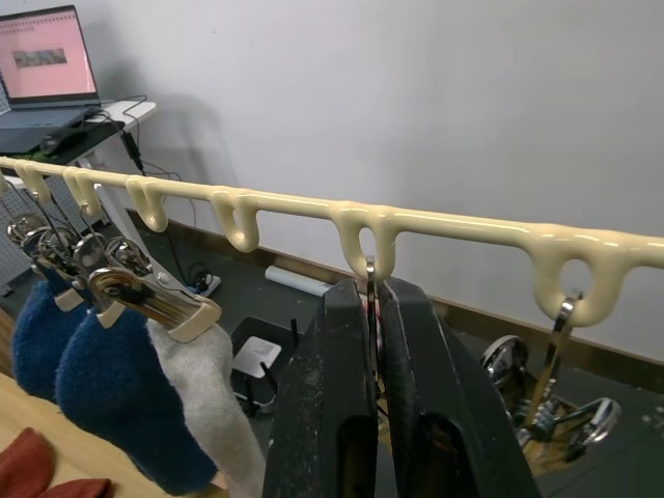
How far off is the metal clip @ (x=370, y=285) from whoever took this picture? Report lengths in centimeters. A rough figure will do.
~10 cm.
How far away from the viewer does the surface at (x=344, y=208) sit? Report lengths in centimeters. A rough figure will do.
~10 cm.
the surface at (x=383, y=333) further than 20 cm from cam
Nope.
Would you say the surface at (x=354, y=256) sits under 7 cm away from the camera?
Nope.
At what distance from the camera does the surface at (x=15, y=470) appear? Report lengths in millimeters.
~344 mm.
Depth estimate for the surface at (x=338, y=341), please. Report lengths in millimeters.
~71 mm.
